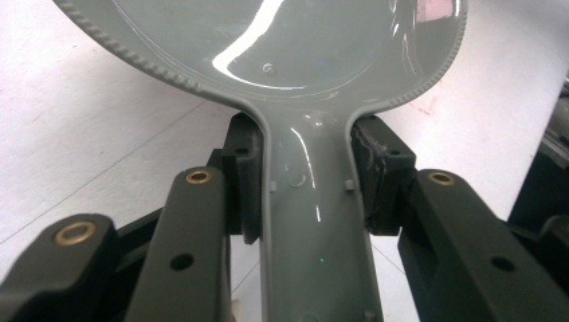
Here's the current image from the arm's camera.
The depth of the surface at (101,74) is 17.7 centimetres.
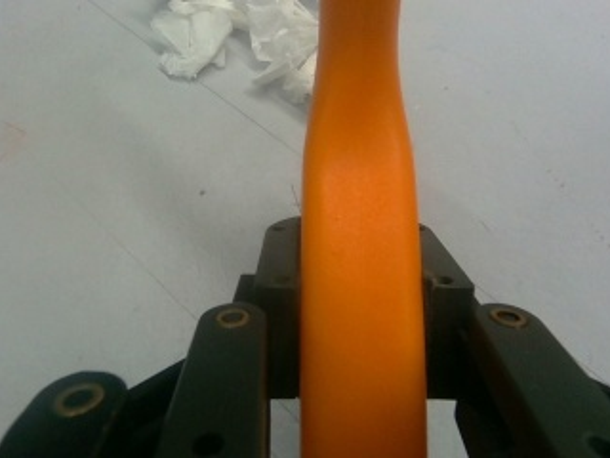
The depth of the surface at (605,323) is 17.4 centimetres.
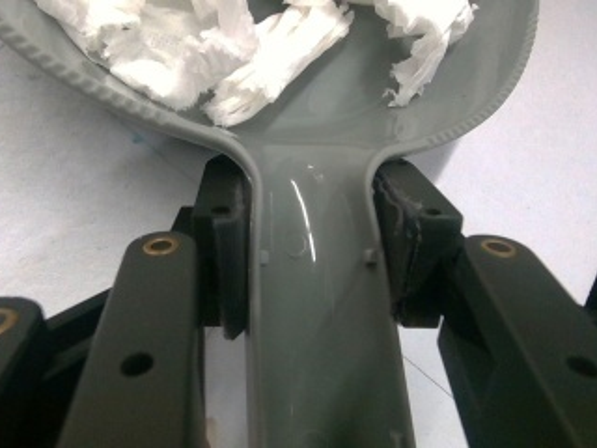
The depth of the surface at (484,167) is 15.0 centimetres.
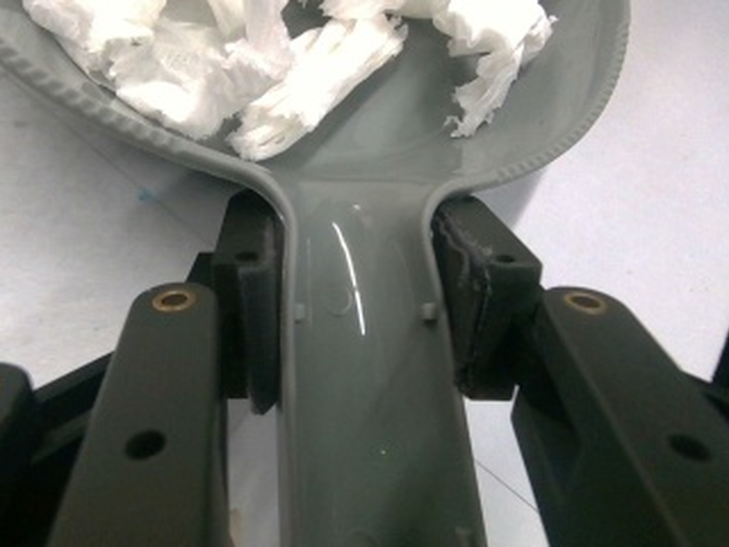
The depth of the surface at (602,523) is 6.0 centimetres.
